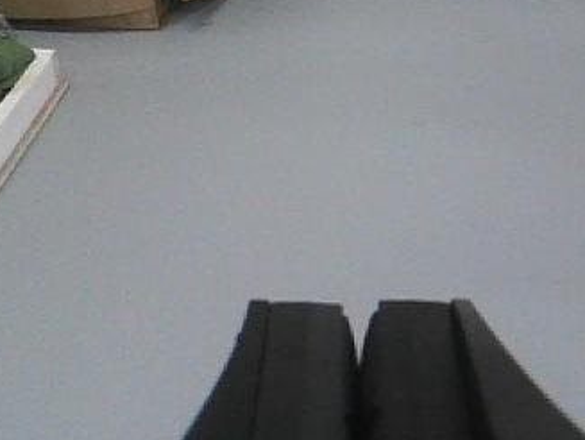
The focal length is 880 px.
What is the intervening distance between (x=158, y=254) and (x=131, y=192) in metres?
0.204

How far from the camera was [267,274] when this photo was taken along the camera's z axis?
1524mm

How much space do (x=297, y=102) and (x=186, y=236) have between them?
51.9 cm

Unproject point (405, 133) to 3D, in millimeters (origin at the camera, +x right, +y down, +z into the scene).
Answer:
(242, -186, 1880)

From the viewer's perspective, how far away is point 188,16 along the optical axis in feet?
7.809

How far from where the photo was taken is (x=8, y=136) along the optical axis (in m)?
1.788

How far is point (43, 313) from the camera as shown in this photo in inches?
57.65

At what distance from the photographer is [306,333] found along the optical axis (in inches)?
5.02

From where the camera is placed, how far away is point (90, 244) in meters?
1.606

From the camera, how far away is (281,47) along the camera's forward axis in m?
2.224

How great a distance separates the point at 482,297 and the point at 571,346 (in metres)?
0.161

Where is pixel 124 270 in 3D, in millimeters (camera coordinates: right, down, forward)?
(-282, 84, 1542)

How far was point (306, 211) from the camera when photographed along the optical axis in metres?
1.663

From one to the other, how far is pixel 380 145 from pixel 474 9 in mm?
766

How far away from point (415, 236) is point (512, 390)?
149.8 centimetres

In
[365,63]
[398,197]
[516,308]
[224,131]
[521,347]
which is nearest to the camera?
[521,347]

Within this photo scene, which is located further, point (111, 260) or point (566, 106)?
point (566, 106)

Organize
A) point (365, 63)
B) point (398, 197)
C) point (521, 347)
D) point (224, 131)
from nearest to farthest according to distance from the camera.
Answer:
point (521, 347) → point (398, 197) → point (224, 131) → point (365, 63)

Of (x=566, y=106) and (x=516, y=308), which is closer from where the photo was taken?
(x=516, y=308)

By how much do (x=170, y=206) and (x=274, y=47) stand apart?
70.0cm

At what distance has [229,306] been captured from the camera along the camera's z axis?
1.467 metres

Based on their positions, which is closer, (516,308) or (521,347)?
(521,347)

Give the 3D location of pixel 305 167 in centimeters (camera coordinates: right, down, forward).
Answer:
(2.5, -10.6, 178.2)
